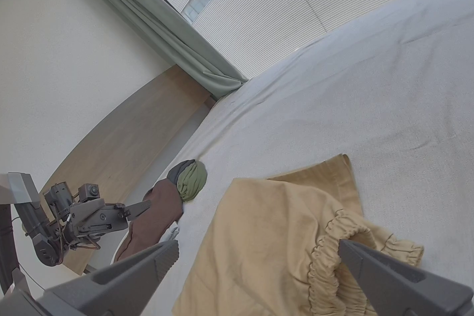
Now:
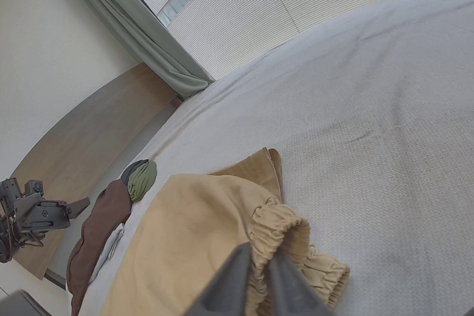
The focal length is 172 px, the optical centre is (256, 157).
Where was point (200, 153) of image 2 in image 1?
[257, 154]
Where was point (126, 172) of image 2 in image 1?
[173, 172]
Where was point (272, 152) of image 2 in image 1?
[345, 157]
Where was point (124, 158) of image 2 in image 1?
[164, 157]
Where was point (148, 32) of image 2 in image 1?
[180, 35]
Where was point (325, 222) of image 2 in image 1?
[400, 216]
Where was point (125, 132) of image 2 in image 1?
[163, 133]
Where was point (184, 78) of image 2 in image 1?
[217, 78]
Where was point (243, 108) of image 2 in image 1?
[294, 111]
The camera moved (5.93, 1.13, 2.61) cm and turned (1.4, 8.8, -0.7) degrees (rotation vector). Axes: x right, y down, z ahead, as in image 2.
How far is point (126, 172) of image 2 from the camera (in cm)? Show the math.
In image 1: (173, 172)
Lens distortion: too large to triangulate
Estimated depth ~ 49.0 cm
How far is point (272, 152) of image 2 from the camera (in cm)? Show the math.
In image 1: (345, 157)
Lens distortion: too large to triangulate
Estimated depth ~ 18.6 cm
